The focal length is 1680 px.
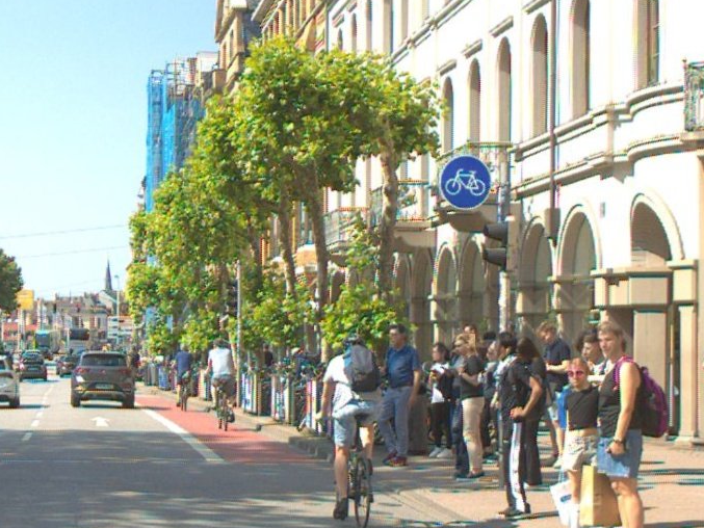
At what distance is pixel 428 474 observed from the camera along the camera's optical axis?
21.3 m

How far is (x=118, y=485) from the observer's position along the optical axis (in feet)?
61.4

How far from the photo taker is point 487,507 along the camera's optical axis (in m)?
17.2

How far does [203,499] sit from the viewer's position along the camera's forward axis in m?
17.5

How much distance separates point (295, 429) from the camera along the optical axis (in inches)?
1204

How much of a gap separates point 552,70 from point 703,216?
681cm

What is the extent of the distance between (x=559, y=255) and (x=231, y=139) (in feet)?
27.6

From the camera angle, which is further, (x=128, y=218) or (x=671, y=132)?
(x=128, y=218)

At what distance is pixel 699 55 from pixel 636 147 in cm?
187

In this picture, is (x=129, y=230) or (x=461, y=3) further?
(x=129, y=230)

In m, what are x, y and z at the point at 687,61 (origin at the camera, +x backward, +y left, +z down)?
(-26.90, -5.08, -2.93)

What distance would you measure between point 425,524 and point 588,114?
15.5 m

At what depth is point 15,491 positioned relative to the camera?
1788cm

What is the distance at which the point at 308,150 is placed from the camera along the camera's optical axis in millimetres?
34383

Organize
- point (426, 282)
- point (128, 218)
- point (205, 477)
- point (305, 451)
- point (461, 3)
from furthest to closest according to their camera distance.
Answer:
point (128, 218)
point (426, 282)
point (461, 3)
point (305, 451)
point (205, 477)

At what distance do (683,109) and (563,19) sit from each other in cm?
558

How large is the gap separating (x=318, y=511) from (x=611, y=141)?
46.0ft

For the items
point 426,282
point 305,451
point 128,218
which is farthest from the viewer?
point 128,218

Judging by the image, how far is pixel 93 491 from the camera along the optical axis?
18027mm

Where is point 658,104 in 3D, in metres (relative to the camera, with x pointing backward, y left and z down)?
(-27.35, -4.73, -2.37)

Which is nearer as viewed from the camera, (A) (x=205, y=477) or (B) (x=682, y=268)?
(A) (x=205, y=477)

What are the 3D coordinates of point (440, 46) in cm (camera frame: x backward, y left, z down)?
(-4173, -209, -503)

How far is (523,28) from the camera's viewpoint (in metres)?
34.7
